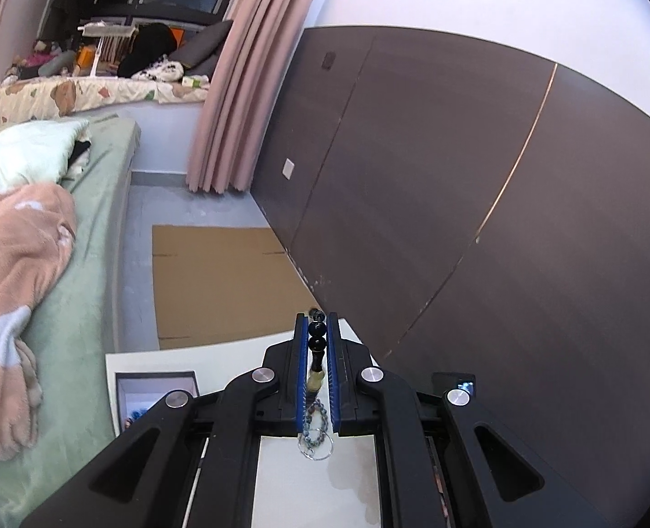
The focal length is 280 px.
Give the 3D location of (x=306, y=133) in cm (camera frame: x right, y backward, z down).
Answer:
(-8.7, -128.6, -64.9)

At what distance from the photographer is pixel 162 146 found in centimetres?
137.0

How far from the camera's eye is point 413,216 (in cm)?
84.0

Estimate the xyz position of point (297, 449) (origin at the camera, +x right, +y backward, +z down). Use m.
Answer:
(-0.035, -0.322, 0.257)

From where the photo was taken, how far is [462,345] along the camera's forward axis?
2.326ft

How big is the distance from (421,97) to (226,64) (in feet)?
3.390

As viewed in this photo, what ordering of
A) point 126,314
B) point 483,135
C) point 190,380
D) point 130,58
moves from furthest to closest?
point 130,58
point 126,314
point 483,135
point 190,380

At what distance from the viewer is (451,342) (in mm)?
738

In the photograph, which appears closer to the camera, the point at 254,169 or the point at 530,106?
the point at 530,106

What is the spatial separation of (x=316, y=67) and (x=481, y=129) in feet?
3.262

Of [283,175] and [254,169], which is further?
[254,169]

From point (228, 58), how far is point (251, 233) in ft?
3.243

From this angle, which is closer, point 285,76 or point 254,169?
point 285,76

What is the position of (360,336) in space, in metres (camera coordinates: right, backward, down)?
(0.137, -1.044, 0.279)

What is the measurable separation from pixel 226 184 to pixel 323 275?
90.9 cm

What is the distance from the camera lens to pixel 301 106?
132.2cm

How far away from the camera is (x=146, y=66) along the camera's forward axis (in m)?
1.163

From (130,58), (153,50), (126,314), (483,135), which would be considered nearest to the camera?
(483,135)

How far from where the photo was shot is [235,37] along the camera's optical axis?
1.032m

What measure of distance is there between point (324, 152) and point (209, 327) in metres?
0.878

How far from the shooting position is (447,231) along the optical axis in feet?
2.450

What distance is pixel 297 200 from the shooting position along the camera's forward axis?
137.5cm

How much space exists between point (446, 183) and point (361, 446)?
70.1 cm
